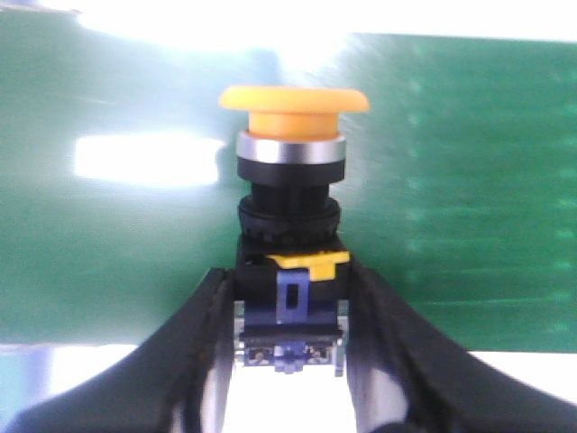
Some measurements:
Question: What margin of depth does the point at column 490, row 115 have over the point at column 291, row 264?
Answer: Approximately 9.4 cm.

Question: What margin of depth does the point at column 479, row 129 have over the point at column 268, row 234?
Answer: Approximately 8.9 cm.

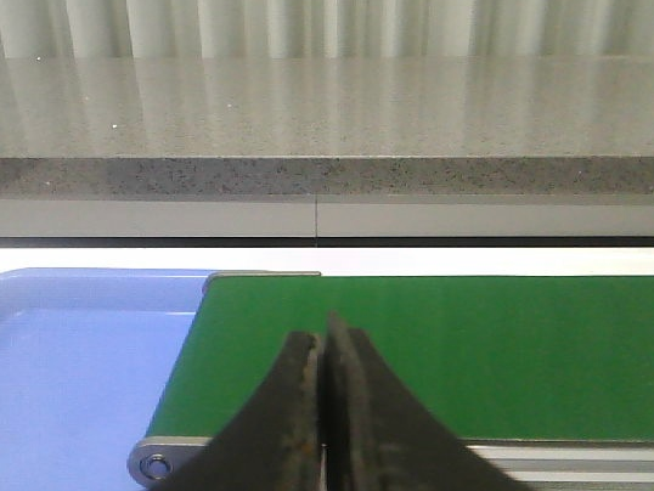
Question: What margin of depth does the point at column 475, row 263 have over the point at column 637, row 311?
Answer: Approximately 20.2 cm.

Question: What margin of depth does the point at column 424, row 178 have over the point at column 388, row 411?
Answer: Approximately 47.6 cm.

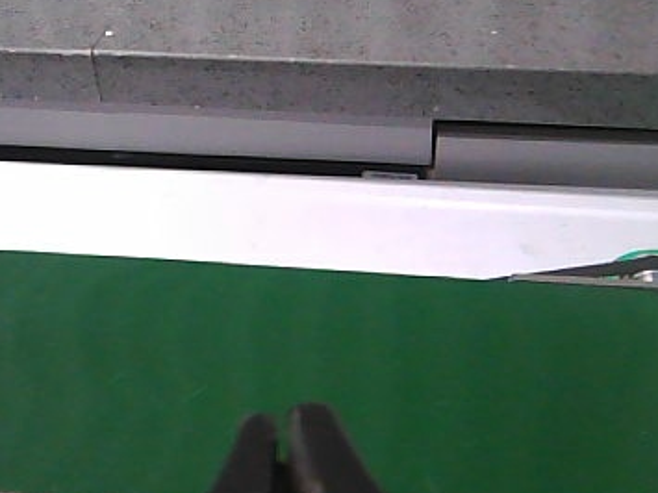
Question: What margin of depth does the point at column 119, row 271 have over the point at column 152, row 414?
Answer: Approximately 7.3 cm.

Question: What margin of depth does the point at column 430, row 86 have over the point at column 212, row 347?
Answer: Approximately 16.8 cm.

